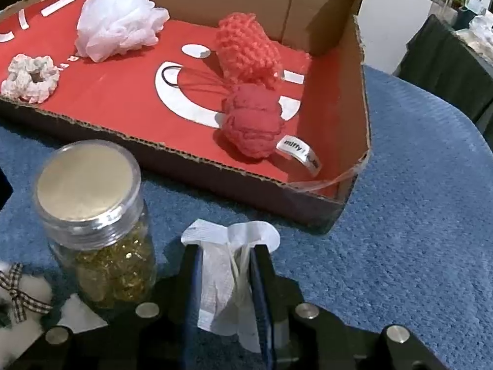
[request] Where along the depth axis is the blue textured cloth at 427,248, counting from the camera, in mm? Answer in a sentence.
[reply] From the lens, the blue textured cloth at 427,248 is about 182 mm away.
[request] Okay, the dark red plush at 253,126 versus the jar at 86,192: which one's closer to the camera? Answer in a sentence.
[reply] Checking the dark red plush at 253,126 against the jar at 86,192, the one with less depth is the jar.
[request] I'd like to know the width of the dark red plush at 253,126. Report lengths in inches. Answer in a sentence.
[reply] Measured across, the dark red plush at 253,126 comes to 1.6 in.
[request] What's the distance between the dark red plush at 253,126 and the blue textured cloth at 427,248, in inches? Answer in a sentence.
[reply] Measured in 3D, the distance from the dark red plush at 253,126 to the blue textured cloth at 427,248 is 6.2 in.
